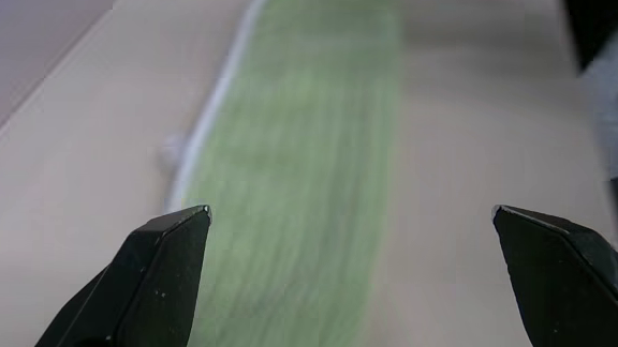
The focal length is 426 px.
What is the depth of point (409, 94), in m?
0.273
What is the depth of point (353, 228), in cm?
21.2
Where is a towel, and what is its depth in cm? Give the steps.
Location: (297, 154)
Opposite edges: (171, 198), (382, 224)
Span in pixels = √((382 - 171)² + (224 - 198)²) = 213 px
Real span ≈ 11.1 cm
Depth = focal length · real span / span in pixels = 426 · 11.1 / 213 = 22.2 cm
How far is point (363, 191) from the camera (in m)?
0.226
